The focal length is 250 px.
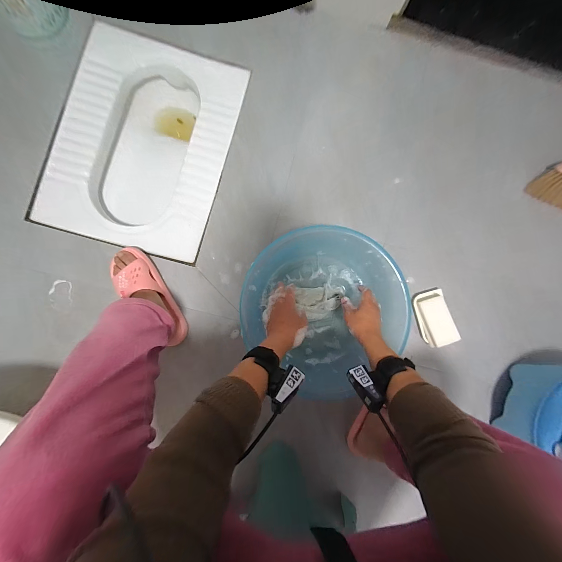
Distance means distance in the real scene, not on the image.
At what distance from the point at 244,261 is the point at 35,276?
0.515m

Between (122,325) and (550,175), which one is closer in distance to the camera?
(122,325)

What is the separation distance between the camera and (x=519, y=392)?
0.632m

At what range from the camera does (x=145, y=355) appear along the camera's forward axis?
42.8cm

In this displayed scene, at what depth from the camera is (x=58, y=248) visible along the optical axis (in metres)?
0.630

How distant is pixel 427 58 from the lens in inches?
28.02

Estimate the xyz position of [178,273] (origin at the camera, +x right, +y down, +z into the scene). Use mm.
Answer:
(-271, -19, 663)

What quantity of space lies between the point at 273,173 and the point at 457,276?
578 millimetres

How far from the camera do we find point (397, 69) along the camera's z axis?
0.735m

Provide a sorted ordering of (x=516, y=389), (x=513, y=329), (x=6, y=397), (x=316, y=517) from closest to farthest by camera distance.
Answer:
(x=6, y=397), (x=316, y=517), (x=516, y=389), (x=513, y=329)

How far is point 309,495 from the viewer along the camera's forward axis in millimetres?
596

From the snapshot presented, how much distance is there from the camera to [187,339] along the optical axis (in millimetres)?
660

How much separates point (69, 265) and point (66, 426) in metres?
0.522

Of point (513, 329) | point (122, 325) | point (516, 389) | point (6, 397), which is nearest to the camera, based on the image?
point (122, 325)

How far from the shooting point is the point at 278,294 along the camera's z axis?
1.852ft

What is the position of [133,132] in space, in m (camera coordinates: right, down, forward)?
(-0.433, -0.434, 0.739)

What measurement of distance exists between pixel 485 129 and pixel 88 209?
3.483 ft

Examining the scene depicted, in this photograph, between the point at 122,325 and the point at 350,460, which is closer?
the point at 122,325

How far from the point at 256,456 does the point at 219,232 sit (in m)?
0.566

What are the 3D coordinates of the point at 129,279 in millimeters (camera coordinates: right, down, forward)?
(-347, -3, 580)

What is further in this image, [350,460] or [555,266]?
[555,266]

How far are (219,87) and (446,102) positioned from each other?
24.46 inches

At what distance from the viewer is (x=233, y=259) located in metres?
0.676
